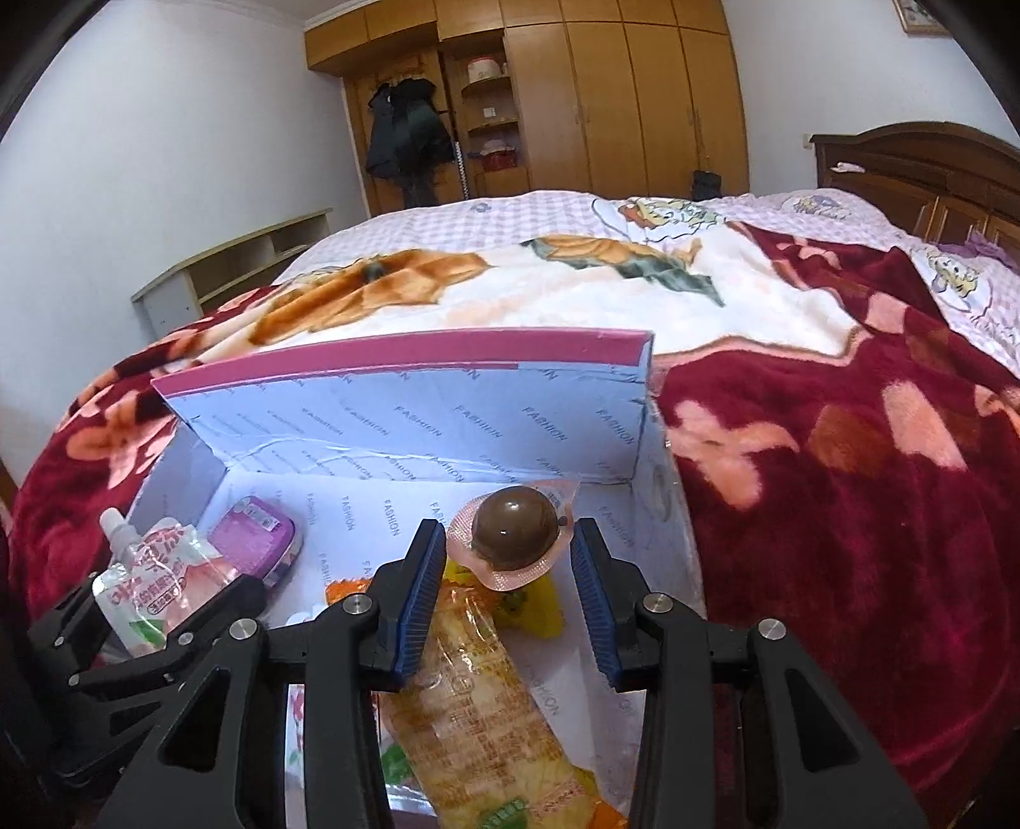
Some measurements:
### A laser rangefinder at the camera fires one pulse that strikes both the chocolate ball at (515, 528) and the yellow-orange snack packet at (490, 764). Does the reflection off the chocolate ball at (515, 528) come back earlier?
No

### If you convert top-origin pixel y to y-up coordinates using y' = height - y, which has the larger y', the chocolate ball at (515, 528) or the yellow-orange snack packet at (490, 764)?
The chocolate ball

